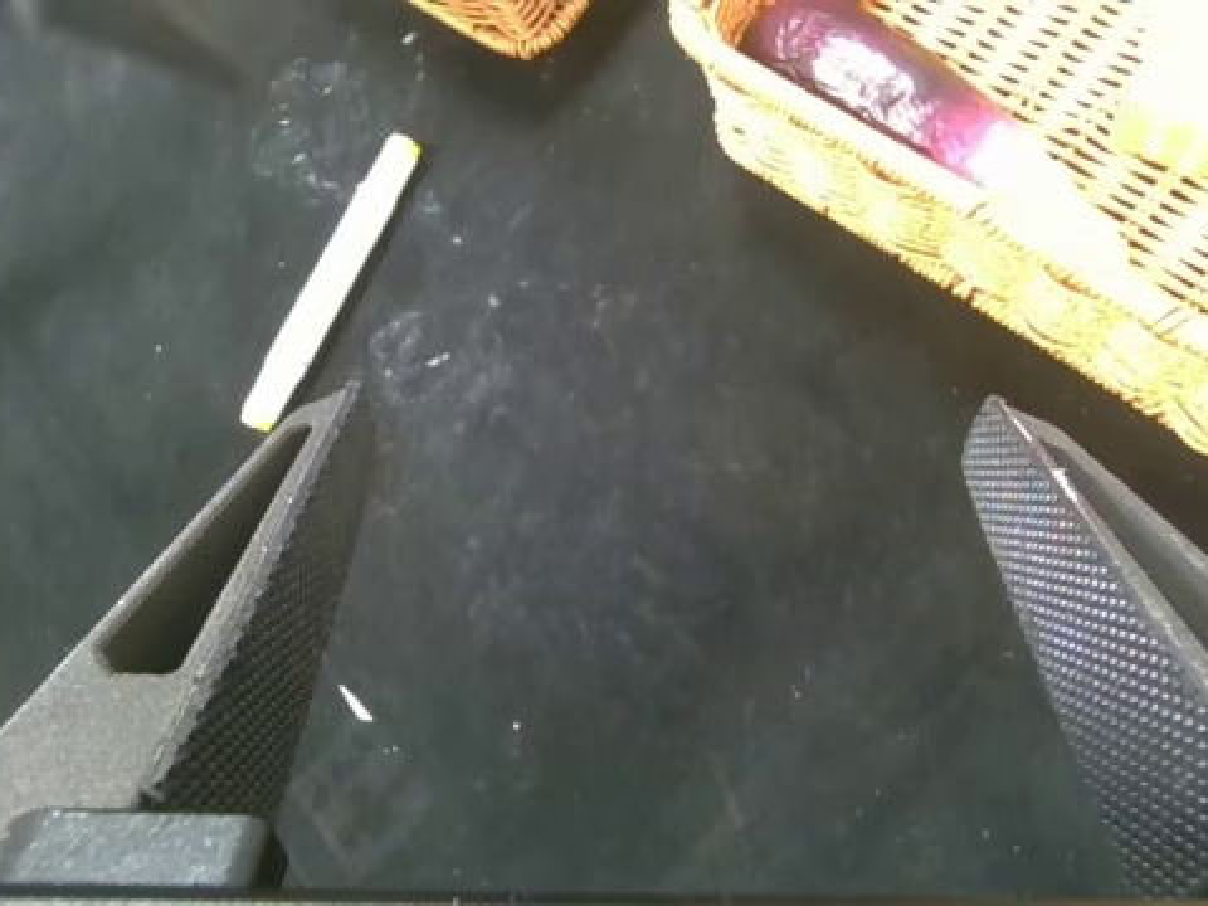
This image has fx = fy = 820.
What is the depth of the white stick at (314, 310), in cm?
39.0
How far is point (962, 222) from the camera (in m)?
0.239
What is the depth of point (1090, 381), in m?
0.265
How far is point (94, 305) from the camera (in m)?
0.454
